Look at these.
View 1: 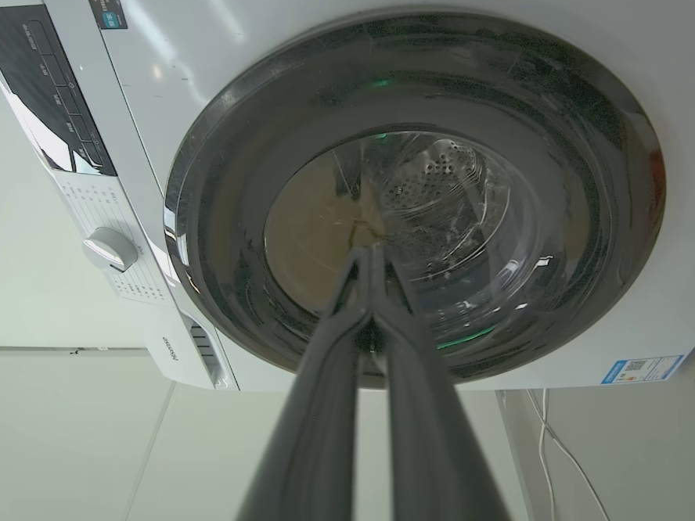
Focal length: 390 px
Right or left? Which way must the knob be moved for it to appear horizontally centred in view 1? right
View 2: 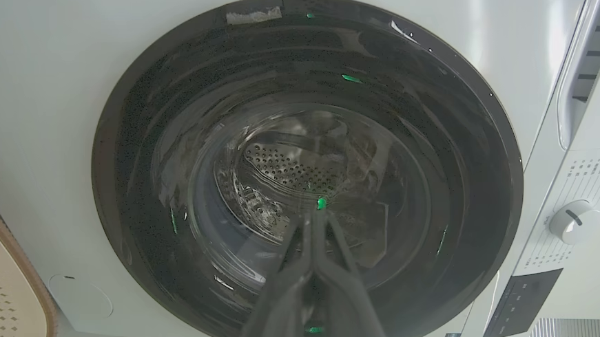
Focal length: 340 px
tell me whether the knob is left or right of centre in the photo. right
